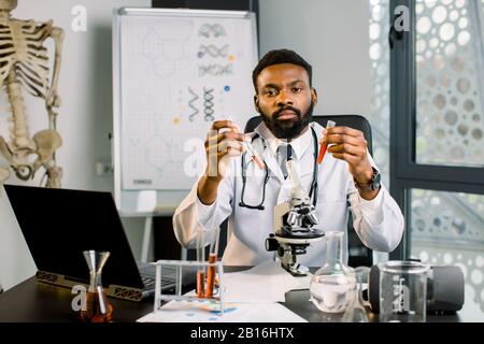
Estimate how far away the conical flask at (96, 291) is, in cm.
117.0
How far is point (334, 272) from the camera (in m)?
1.200
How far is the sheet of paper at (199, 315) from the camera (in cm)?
121.0
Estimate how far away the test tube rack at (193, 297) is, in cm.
123.3
